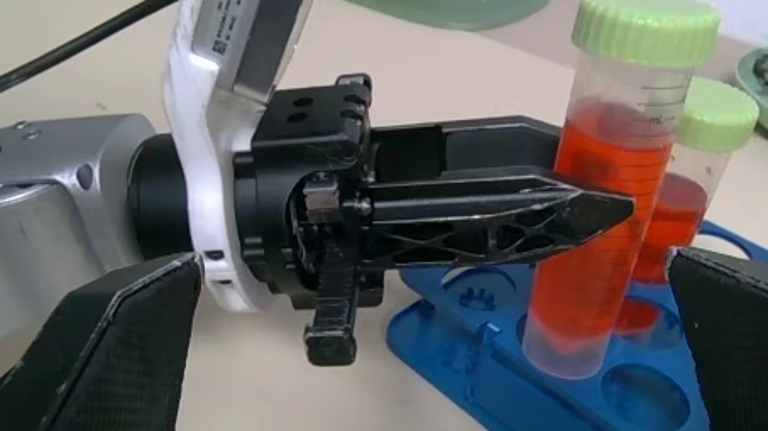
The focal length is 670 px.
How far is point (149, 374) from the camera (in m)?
0.079
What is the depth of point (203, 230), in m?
0.175
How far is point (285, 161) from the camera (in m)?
0.173
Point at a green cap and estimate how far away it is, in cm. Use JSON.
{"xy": [657, 31], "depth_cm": 15.4}
